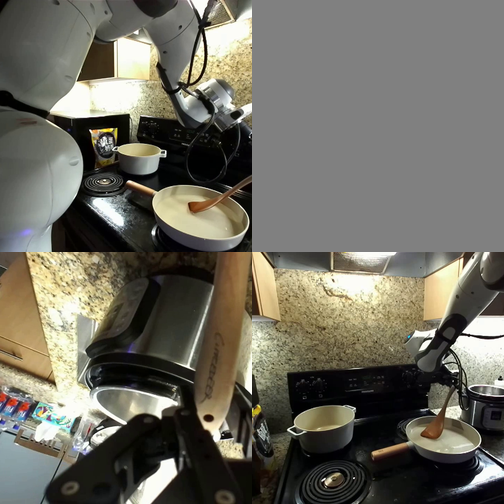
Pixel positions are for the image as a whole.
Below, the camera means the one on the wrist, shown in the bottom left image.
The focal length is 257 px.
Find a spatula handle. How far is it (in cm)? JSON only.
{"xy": [223, 332], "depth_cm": 14.7}
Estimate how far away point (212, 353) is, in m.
0.148
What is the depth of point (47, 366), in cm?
126.4
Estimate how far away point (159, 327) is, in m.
0.314
